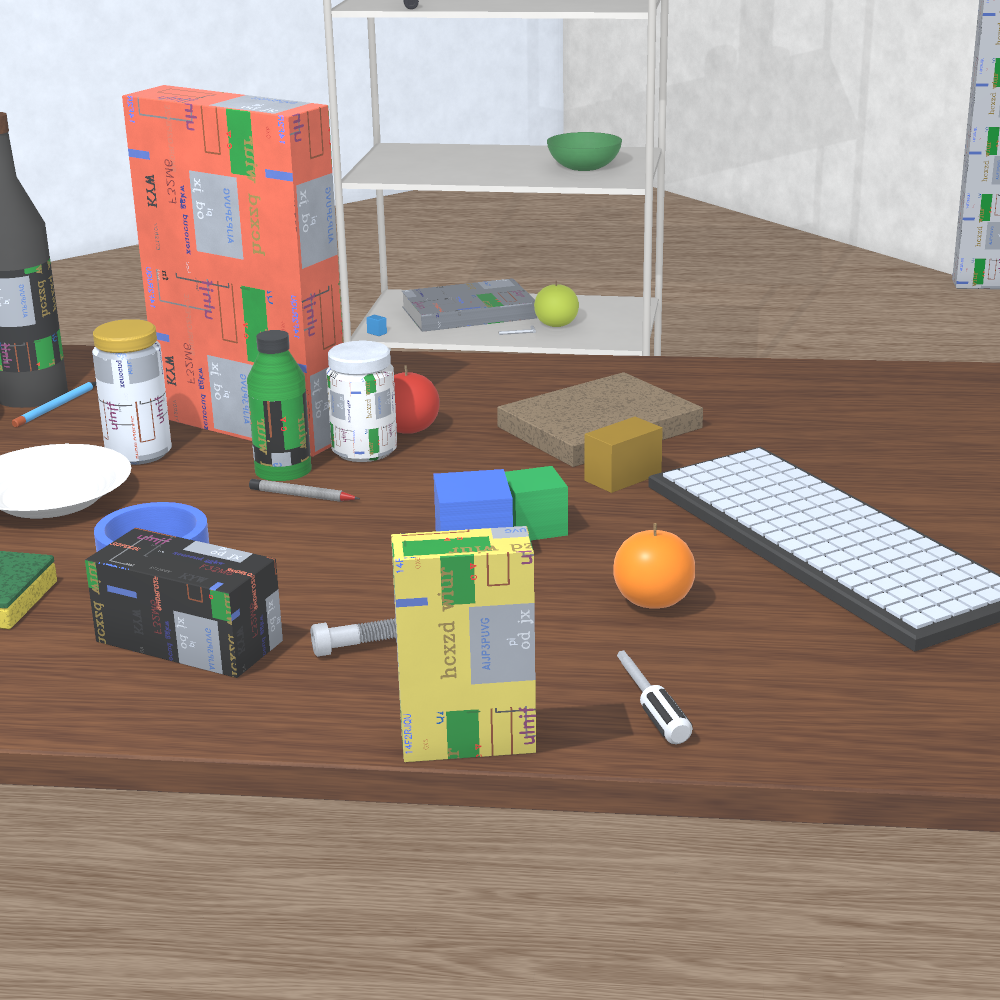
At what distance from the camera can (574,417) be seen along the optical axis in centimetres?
166.7

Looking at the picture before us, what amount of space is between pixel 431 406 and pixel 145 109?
394mm

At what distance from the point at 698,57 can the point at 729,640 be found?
3791mm

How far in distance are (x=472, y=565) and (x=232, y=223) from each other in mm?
623

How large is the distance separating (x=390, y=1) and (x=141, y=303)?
155.2 centimetres

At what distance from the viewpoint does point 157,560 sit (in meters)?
1.29

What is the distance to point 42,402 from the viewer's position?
5.861ft

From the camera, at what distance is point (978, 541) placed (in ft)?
4.76

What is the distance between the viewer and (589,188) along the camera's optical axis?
2.83 m

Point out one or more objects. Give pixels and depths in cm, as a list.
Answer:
- box [185,601]: 126.0 cm
- keyboard [839,546]: 141.1 cm

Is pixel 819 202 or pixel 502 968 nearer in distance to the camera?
pixel 502 968

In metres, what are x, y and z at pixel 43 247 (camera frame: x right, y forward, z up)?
(-0.472, 1.739, 0.261)

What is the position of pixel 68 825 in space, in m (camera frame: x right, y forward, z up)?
(-0.563, 2.198, -0.425)

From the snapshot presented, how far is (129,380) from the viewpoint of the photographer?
159.7cm

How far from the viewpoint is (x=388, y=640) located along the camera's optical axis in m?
1.31

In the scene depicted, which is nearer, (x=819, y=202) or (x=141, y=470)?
(x=141, y=470)

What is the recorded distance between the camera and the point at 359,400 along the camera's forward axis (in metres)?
1.60

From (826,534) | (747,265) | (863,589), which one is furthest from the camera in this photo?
(747,265)
